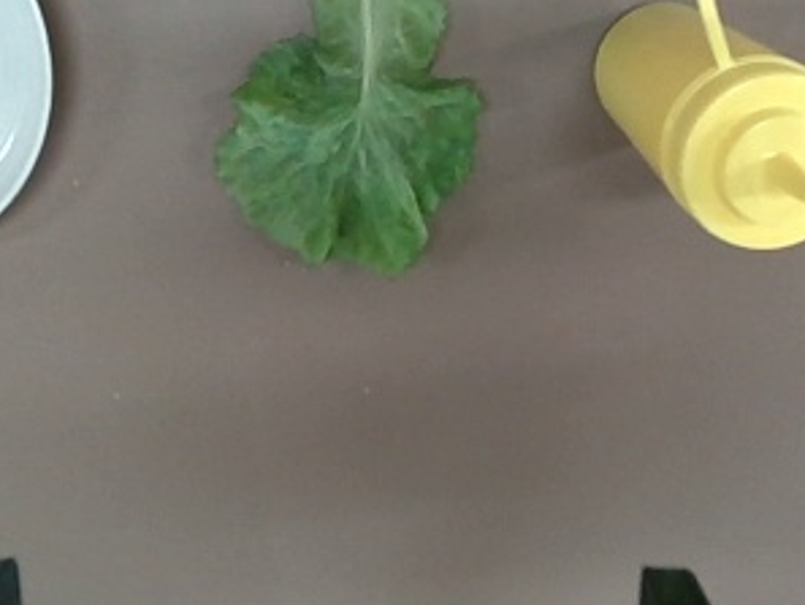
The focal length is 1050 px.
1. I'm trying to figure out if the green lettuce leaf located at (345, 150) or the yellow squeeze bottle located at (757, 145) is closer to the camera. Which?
Of the green lettuce leaf located at (345, 150) and the yellow squeeze bottle located at (757, 145), the one in front from the camera's view is the yellow squeeze bottle.
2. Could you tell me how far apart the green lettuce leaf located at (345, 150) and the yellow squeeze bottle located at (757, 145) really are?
The straight-line distance between the green lettuce leaf located at (345, 150) and the yellow squeeze bottle located at (757, 145) is 212 mm.
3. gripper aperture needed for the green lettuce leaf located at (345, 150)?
A grasp on the green lettuce leaf located at (345, 150) requires a jaw opening of about 110 mm.
